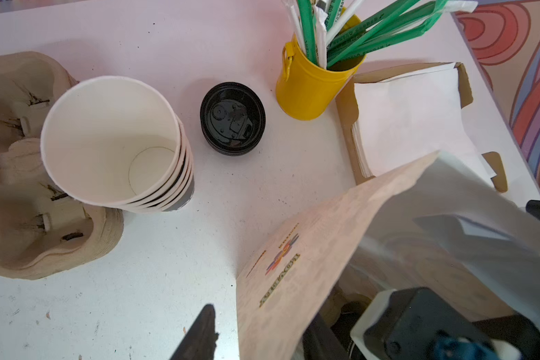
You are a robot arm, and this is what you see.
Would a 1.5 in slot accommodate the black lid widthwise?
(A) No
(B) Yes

(A) No

